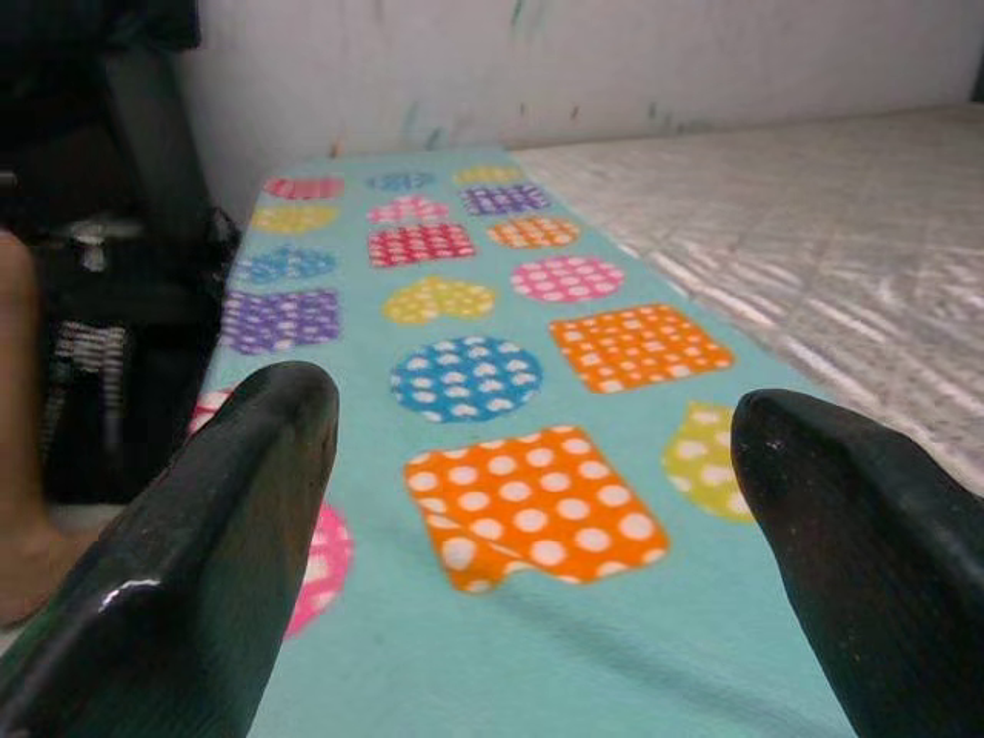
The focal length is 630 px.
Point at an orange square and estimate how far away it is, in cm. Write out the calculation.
Location: (648, 345)
Endpoints: (567, 360), (706, 334)
Span in pixels = √((706 − 567)² + (360 − 334)²) = 141 px
True span ≈ 13.7 cm
Distance = focal length × true span ÷ span in pixels = 630 × 13.7 ÷ 141 = 61.2 cm
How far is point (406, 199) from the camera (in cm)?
102.6
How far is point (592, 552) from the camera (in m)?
0.361
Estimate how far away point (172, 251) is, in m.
1.020
